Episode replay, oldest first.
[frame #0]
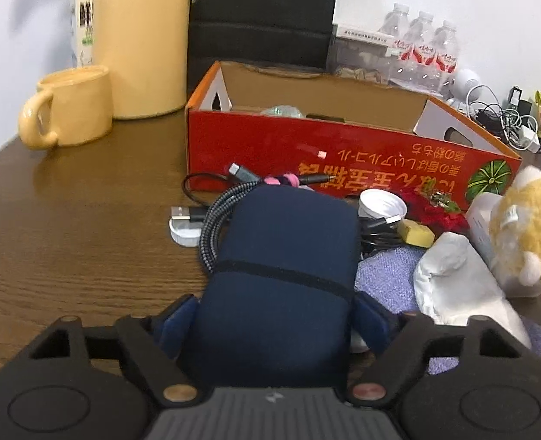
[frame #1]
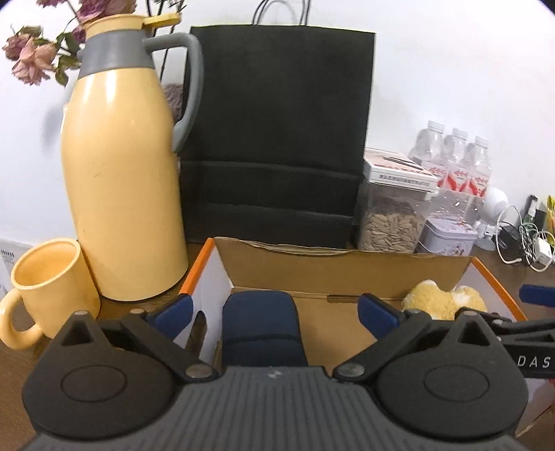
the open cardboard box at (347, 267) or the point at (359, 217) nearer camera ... The open cardboard box at (347, 267)
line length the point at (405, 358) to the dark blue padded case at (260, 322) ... 17.3 centimeters
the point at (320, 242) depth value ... 38.0 centimeters
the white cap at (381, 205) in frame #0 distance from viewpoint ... 24.3 centimeters
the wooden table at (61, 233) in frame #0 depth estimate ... 20.2 centimeters
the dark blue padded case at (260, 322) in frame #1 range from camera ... 22.0 centimeters
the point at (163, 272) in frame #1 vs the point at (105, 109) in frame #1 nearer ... The point at (105, 109) in frame #1
